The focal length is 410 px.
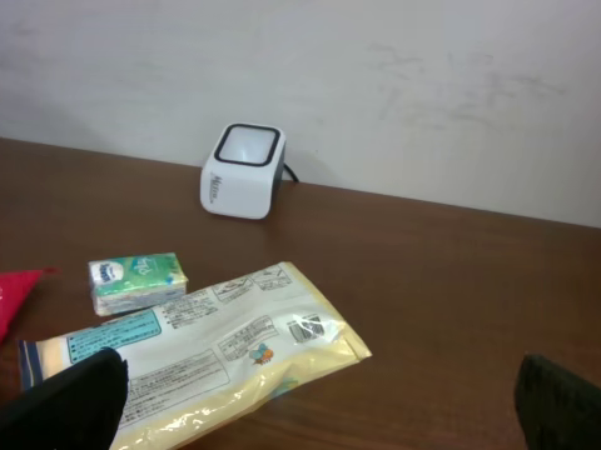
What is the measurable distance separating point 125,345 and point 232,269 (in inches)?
5.84

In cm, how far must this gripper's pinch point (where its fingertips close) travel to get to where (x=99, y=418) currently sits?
4.7

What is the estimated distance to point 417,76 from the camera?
1.763 ft

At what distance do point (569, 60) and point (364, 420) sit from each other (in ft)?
1.635

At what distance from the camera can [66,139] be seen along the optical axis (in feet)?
2.281

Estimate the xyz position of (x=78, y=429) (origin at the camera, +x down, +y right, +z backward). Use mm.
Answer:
(40, -43, -81)

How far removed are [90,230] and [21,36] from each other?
377 mm

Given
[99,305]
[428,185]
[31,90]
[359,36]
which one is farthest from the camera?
[31,90]

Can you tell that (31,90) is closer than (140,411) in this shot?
No

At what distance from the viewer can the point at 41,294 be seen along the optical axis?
14.55 inches

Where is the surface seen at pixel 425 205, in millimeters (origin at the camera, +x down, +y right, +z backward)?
(-29, 187, -599)

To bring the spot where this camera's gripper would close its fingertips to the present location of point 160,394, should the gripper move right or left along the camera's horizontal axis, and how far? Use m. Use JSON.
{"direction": "left", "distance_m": 0.091}

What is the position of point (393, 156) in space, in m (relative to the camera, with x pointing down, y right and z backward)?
(-0.101, 0.139, -0.596)

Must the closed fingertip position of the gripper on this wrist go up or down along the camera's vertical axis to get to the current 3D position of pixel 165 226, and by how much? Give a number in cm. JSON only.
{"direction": "up", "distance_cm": 3.2}

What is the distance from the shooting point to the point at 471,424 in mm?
280

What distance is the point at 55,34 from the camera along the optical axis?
2.014 feet

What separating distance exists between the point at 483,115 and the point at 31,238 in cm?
57.2

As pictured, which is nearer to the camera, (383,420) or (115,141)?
(383,420)

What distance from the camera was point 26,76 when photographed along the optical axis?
0.655 meters

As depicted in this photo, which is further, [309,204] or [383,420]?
[309,204]

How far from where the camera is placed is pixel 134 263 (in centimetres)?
36.6

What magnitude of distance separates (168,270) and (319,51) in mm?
361

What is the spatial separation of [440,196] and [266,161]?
0.275 m

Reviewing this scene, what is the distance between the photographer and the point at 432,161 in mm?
587

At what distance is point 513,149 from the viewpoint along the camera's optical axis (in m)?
0.555

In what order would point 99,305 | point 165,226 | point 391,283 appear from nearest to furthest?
1. point 99,305
2. point 391,283
3. point 165,226

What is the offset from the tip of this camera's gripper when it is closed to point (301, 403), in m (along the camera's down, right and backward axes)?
(0.092, -0.004, -0.192)
